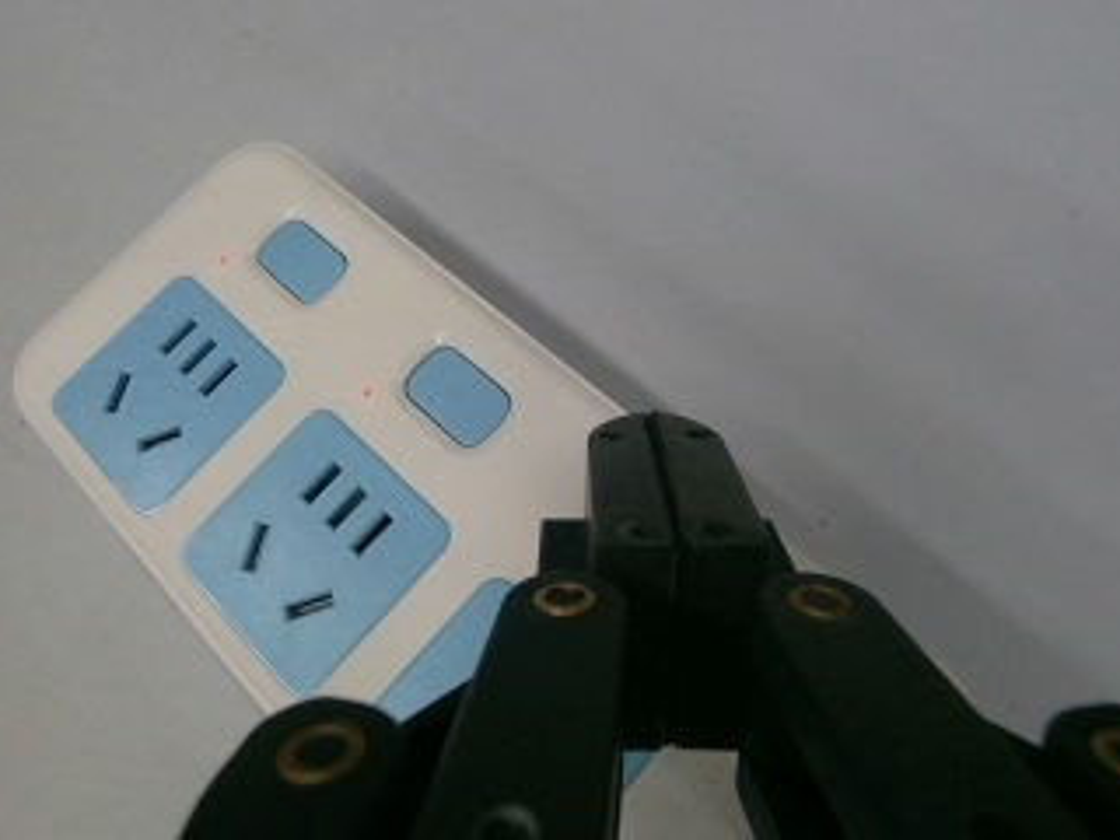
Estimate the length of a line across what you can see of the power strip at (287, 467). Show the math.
Actual span ≈ 7.0 cm
Edge pixels: (165, 590), (467, 288)
Span in the image = √((467 − 165)² + (590 − 288)²) = 427 px
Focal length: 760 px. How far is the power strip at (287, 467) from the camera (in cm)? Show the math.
Distance from the camera = focal length × actual span / span in the image = 760 × 7.0 / 427 = 12.5 cm
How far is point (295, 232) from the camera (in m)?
0.140
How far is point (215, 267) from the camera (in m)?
0.141
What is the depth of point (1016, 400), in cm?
13.6
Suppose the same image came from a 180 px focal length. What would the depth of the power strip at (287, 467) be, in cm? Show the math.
Distance from the camera = focal length × actual span / span in the image = 180 × 7.0 / 427 = 3.0 cm
